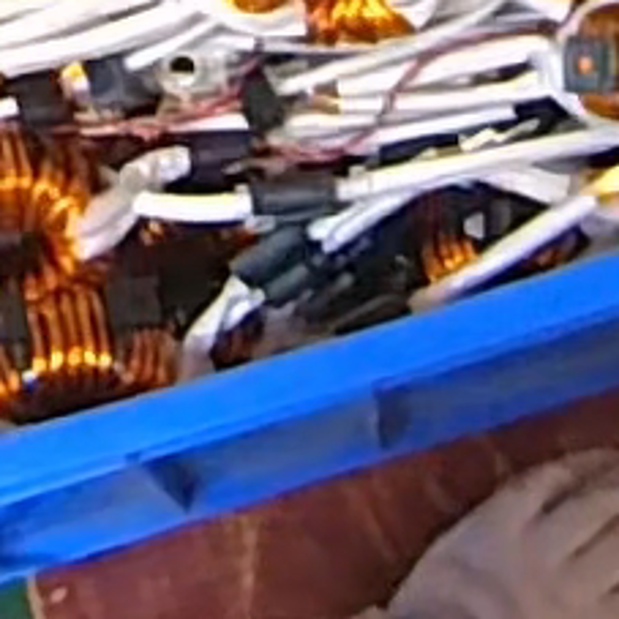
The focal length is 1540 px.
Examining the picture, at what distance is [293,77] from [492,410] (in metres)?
0.187

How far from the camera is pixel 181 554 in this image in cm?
71.0

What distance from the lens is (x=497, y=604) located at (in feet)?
2.141

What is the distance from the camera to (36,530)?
697 mm

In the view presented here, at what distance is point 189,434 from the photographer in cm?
56.3

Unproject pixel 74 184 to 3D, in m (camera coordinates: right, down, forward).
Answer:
(-0.087, -0.047, 0.585)

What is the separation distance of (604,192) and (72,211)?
19.8cm

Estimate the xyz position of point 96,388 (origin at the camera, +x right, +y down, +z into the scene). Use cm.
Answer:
(-7.8, 2.9, 57.4)

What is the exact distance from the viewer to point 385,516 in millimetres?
709

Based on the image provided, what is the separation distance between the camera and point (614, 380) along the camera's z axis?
689 mm

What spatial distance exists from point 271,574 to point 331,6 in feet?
0.893

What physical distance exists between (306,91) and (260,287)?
7.9 centimetres

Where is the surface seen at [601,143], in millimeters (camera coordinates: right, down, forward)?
(112, -64, 583)

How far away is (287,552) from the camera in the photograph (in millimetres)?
709

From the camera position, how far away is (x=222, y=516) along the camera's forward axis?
27.96 inches

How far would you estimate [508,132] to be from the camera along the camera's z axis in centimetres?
58.7
